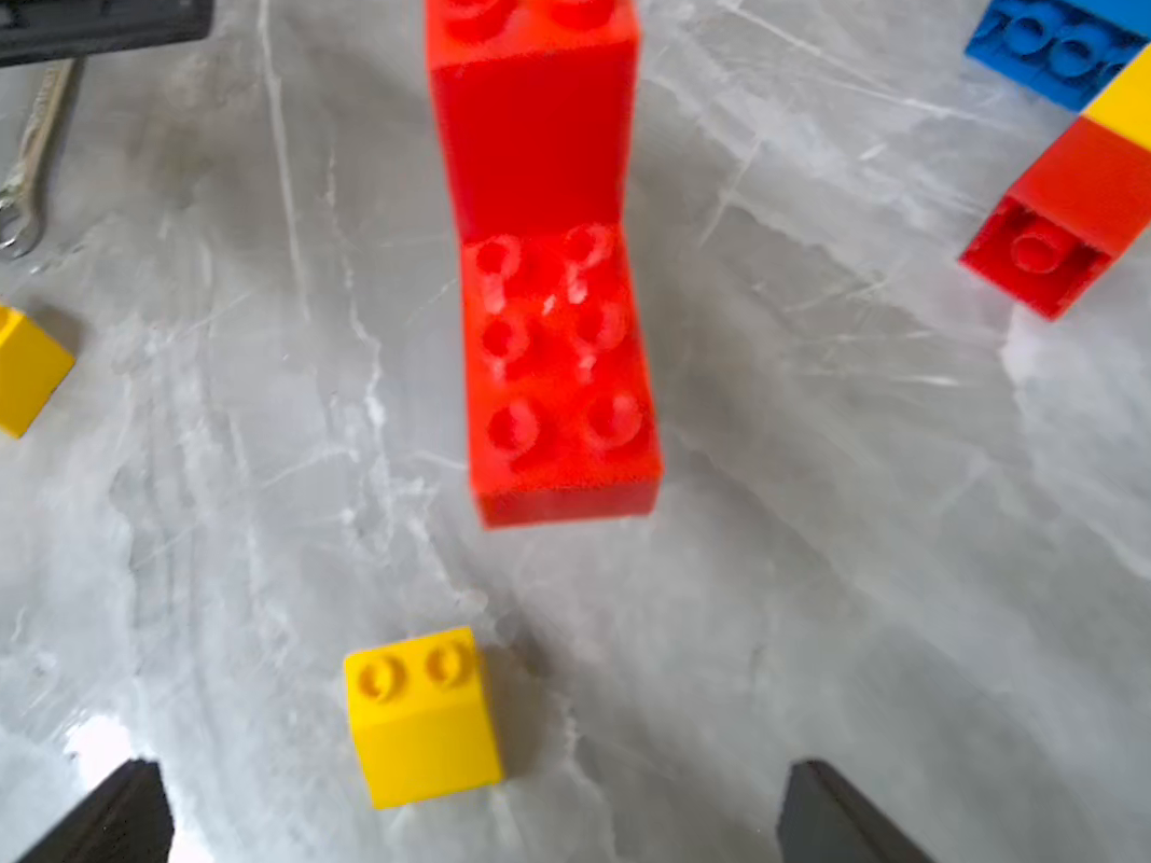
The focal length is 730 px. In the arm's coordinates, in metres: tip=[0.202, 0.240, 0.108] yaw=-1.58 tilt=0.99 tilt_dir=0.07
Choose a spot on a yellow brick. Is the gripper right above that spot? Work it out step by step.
Yellow brick: at (421, 726)
Where the gripper would land: (523, 817)
Offset right in the picture ≈ -0.021 m
Offset up in the picture ≈ 0.017 m
Picture right, in the arm's axes = (cos(yaw), sin(yaw)) = (cos(-1.58), sin(-1.58)) = (-0.009, -1.000)
Picture up, in the arm's axes = (-sin(yaw), cos(yaw)) = (1.000, -0.009)
Move = offset right × picture right + offset up × picture up = -0.021 × (-0.009, -1.000) + 0.017 × (1.000, -0.009) = (0.017, 0.021) m
Target = tip + move = (0.202, 0.240) + (0.017, 0.021) = (0.219, 0.261) m
Length of the move = √(0.017² + 0.021²) = 0.027 m
Lined up (within 0.02 m)? 0.027 ≥ 0.02, so no
